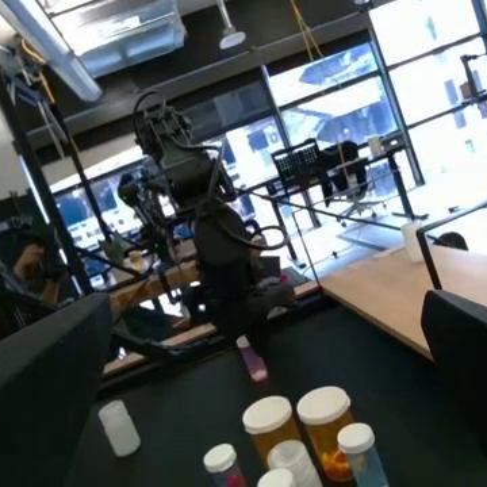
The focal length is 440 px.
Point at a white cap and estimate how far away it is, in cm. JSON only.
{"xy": [323, 405], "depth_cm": 36.8}
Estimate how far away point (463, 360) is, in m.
0.092
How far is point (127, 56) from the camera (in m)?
3.635
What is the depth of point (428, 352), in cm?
42.8
